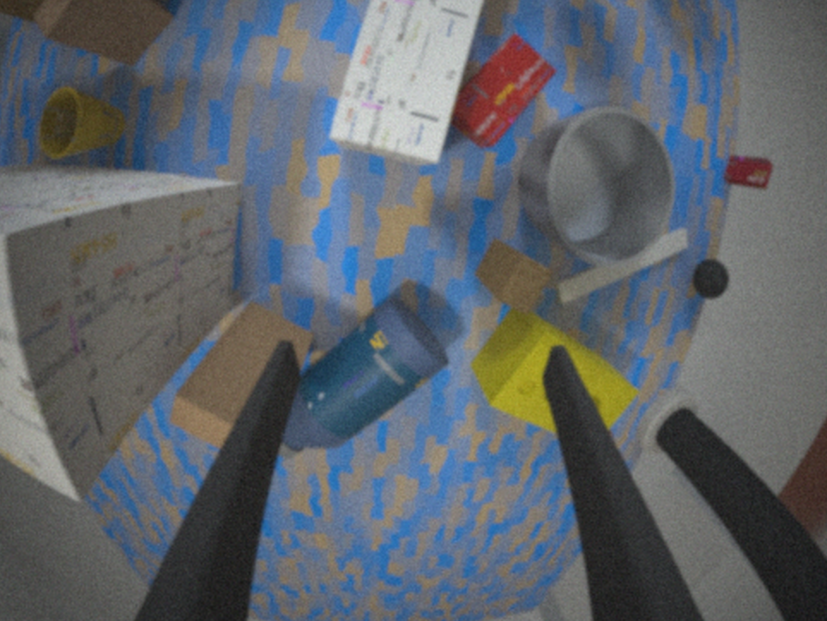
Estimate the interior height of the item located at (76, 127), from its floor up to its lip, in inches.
2.4 in
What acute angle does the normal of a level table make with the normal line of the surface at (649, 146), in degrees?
87 deg
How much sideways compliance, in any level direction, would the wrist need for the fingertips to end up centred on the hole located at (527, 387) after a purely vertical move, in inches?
4.7 in
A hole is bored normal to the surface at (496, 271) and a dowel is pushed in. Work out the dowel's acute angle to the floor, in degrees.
0 deg
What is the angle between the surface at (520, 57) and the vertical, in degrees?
90 deg
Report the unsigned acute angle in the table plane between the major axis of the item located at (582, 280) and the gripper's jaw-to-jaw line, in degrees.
20 deg
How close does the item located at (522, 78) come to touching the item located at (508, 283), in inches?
2.6 in
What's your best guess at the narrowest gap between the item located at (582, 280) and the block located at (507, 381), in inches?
0.8 in
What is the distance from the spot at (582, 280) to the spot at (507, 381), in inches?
4.3 in
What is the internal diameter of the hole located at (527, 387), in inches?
0.5 in
